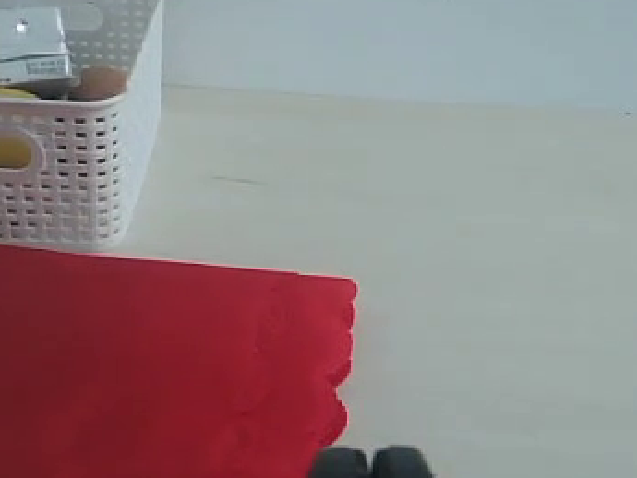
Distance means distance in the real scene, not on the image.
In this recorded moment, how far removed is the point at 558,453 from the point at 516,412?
1.11 inches

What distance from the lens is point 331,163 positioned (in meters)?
0.60

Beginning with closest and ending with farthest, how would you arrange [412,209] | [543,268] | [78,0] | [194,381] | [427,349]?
[194,381] → [427,349] → [543,268] → [412,209] → [78,0]

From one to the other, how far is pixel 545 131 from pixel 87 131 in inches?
13.62

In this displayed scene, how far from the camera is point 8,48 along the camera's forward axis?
530 millimetres

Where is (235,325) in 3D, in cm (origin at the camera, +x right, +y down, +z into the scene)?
(-3.9, 4.0, 42.4)

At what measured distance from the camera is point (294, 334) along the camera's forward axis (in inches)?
16.57

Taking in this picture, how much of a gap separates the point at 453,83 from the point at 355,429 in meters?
0.36

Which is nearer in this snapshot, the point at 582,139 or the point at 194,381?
the point at 194,381

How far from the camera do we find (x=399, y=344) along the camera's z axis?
0.44 metres

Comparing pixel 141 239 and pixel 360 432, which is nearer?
pixel 360 432

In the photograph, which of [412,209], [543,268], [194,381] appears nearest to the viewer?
[194,381]

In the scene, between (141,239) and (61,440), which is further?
(141,239)

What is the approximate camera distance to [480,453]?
14.87 inches

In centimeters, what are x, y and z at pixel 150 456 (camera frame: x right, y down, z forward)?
(-6.5, 8.5, 35.7)

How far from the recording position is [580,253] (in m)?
0.52

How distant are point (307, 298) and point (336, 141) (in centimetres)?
20.4

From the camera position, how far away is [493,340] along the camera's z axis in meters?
0.44

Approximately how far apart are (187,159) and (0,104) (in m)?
0.17

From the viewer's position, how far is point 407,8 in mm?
650

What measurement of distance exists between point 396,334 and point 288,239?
10.0 cm

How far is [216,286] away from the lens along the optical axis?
445mm

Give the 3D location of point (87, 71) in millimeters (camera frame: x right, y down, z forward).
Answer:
(-148, -108, 599)
